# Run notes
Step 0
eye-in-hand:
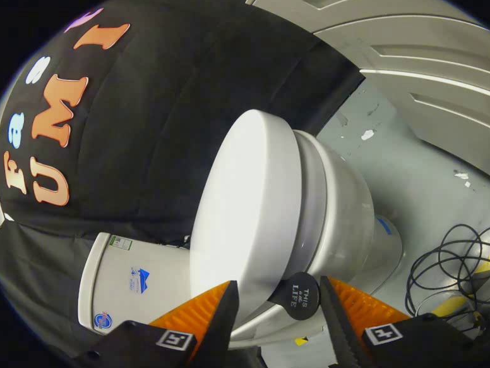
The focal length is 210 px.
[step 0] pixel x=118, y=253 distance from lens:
49.2 centimetres
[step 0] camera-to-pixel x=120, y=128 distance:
81.9 centimetres
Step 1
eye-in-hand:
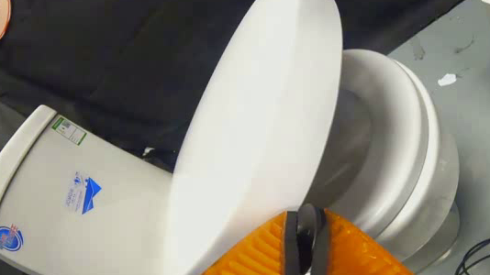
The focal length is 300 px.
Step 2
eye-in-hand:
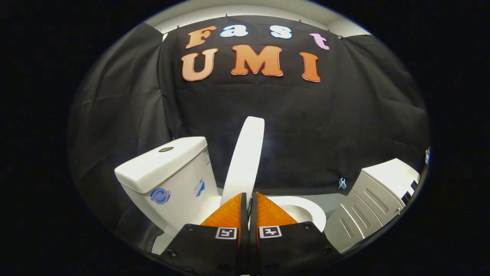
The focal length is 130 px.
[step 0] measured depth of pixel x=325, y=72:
81.1 centimetres
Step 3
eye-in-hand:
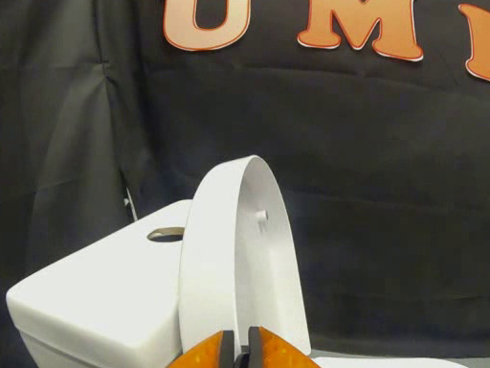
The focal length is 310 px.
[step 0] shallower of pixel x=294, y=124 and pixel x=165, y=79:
Pixel x=165, y=79
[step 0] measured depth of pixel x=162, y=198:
114.0 centimetres
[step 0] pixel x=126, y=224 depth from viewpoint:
116.9 centimetres
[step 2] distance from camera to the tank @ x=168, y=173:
22.4 centimetres
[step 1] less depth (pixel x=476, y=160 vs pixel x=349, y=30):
Pixel x=476, y=160
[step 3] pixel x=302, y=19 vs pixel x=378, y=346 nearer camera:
Pixel x=302, y=19
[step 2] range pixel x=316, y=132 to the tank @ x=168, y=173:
104.9 centimetres
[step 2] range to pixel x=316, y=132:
94.4 centimetres
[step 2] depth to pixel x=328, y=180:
107.8 centimetres
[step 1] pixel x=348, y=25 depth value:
91.4 centimetres
